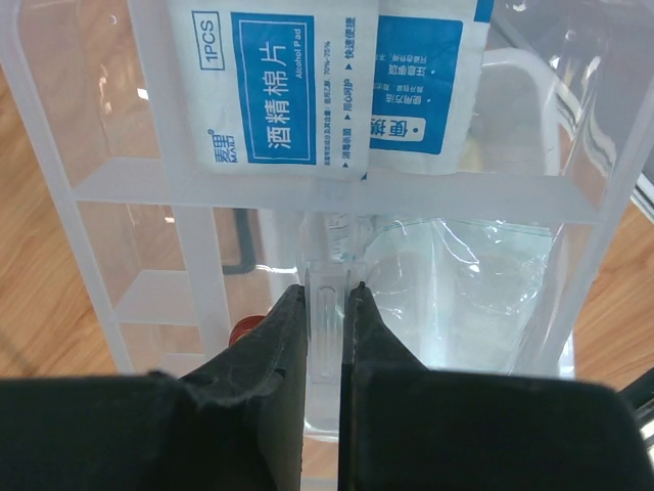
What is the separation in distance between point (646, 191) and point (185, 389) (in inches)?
17.74

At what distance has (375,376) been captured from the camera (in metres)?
0.036

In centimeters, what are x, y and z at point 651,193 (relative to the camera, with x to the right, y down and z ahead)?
(28.6, -4.5, 37.4)

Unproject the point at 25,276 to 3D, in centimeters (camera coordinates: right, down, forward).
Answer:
(-29.2, 3.0, 42.9)

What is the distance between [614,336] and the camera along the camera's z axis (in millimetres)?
350

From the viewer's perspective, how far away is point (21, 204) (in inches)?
16.48

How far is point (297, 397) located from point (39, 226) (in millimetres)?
410

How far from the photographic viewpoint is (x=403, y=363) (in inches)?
3.19

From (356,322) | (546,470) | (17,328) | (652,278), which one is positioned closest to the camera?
(546,470)

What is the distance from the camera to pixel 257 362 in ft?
0.275

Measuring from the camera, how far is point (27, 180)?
0.414 metres

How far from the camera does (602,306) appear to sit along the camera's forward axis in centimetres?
34.9

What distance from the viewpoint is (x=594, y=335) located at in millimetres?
353

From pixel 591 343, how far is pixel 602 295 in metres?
0.041

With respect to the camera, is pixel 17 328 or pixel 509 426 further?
pixel 17 328

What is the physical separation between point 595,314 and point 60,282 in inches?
18.91

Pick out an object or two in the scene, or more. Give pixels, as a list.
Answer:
- clear divided plastic tray (482, 199)

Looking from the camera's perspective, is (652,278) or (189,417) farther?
(652,278)
